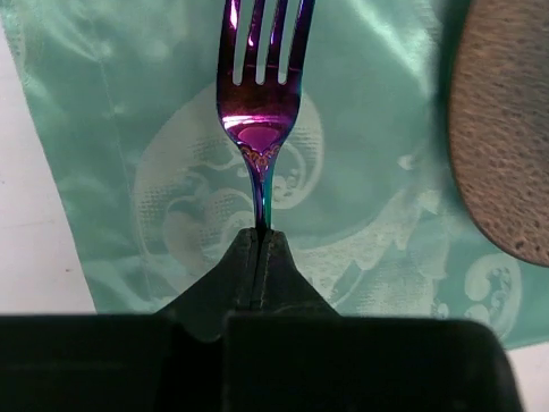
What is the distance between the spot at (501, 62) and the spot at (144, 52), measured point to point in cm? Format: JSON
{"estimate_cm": 15.2}
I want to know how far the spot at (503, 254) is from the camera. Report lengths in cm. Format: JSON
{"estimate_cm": 26.5}
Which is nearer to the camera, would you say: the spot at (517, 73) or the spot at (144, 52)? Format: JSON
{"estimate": "spot at (144, 52)"}
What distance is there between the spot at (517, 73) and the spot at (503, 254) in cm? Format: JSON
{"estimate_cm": 11.5}
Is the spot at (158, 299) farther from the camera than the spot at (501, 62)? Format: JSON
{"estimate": true}
